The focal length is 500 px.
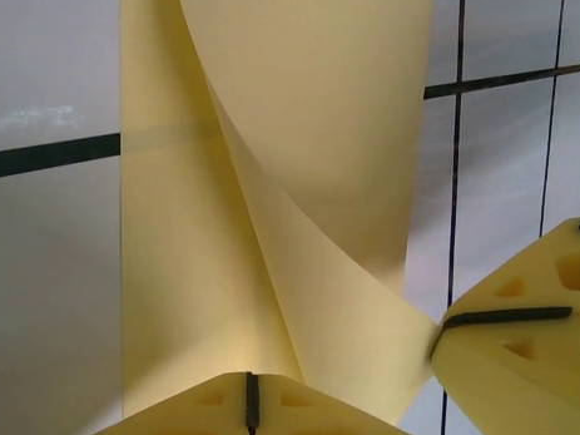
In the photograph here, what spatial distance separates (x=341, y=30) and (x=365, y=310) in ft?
0.225

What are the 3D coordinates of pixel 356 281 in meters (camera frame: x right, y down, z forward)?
(0.015, 0.015, 0.116)

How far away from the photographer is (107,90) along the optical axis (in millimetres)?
82

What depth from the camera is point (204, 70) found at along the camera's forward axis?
9.7 centimetres

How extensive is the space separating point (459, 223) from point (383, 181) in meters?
0.058

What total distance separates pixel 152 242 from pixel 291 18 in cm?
5.9

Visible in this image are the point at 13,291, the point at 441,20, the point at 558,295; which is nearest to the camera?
the point at 13,291

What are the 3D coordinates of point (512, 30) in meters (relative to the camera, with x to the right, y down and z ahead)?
(0.087, -0.073, 0.201)

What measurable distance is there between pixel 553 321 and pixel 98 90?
0.092 meters

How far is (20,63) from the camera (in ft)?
0.235

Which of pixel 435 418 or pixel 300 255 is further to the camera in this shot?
pixel 435 418

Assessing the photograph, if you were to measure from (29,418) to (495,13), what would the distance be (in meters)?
0.194

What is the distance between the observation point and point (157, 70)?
8.9 centimetres

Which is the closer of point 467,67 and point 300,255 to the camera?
point 300,255

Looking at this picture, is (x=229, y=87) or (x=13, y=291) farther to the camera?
(x=229, y=87)

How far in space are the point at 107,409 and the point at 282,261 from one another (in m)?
0.048

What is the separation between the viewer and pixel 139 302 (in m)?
0.094

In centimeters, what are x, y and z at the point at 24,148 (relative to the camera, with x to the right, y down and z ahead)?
(-4.1, -1.1, 7.4)

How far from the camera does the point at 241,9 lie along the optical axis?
101mm

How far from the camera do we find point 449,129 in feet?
0.576

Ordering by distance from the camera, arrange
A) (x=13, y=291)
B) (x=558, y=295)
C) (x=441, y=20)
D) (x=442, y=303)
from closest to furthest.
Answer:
(x=13, y=291)
(x=558, y=295)
(x=441, y=20)
(x=442, y=303)

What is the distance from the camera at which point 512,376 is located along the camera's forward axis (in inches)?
3.58

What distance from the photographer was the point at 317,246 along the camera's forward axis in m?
0.118
